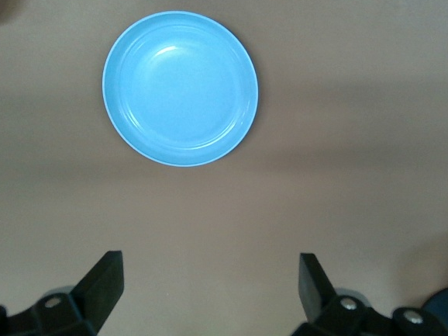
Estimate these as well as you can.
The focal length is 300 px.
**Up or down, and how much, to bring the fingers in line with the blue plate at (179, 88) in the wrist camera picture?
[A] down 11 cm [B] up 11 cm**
B

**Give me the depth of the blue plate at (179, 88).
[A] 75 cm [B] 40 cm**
B

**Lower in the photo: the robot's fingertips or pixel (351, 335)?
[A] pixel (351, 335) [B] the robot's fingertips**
A

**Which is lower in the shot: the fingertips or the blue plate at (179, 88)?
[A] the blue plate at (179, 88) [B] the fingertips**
B

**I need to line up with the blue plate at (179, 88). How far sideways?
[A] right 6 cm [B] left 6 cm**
B

